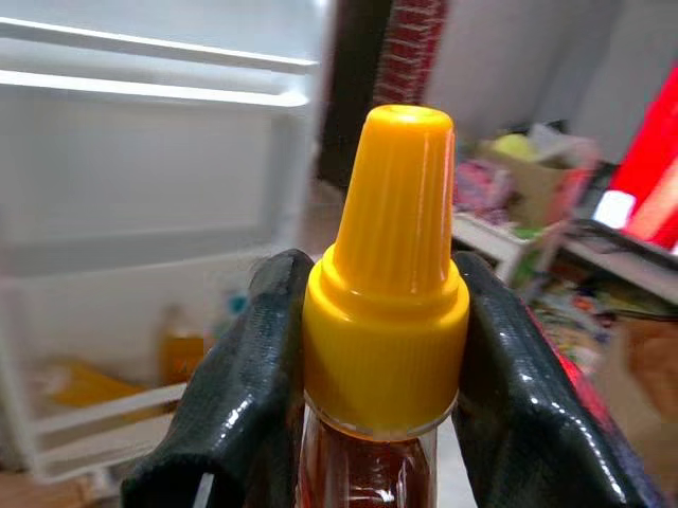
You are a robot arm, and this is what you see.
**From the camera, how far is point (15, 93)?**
36.3 centimetres

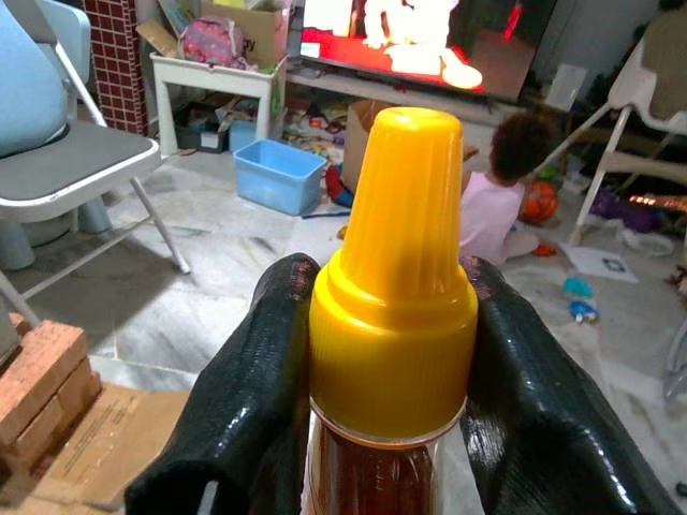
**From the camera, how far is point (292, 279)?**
8.2 centimetres

